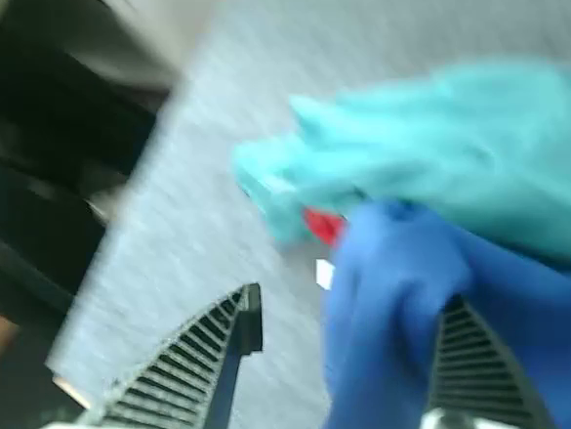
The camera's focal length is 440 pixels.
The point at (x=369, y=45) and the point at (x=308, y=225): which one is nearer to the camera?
The point at (x=308, y=225)
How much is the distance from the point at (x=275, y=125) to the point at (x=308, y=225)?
11.5cm
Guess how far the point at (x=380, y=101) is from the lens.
26.6cm
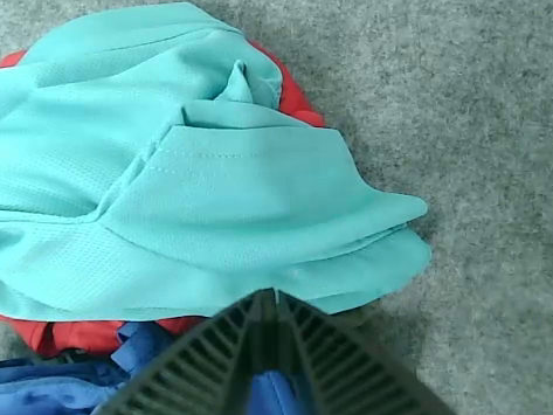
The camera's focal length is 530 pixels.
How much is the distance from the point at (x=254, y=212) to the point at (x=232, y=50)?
7.4cm
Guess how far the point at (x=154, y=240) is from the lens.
18.2cm
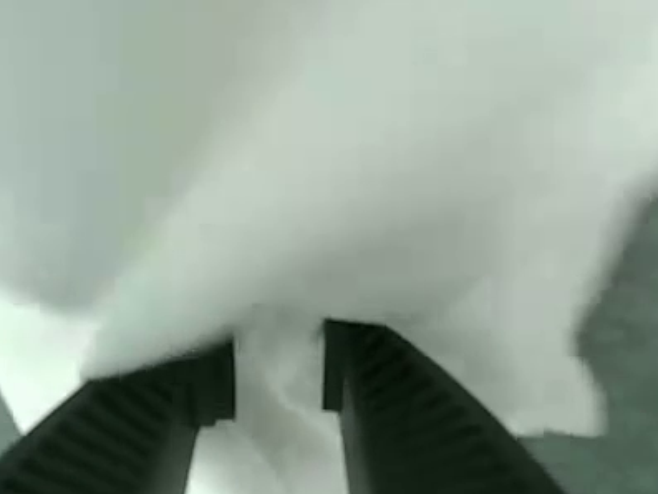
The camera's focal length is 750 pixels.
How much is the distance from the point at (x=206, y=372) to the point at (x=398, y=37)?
7.2cm
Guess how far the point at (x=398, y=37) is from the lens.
14.3cm
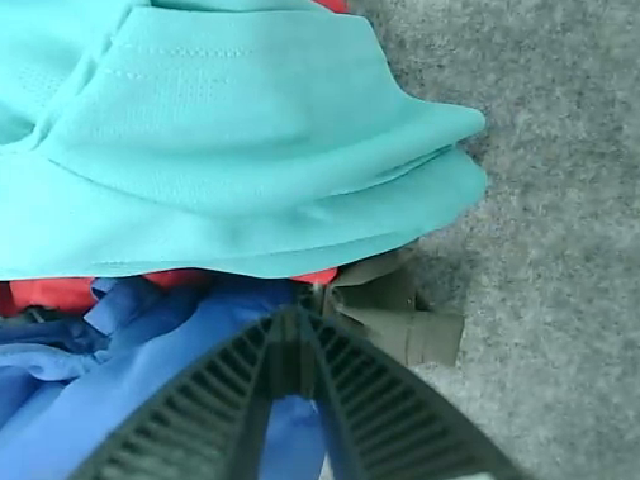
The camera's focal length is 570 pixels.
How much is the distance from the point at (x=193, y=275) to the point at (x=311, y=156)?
7.2cm
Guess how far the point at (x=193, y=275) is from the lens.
20.9cm
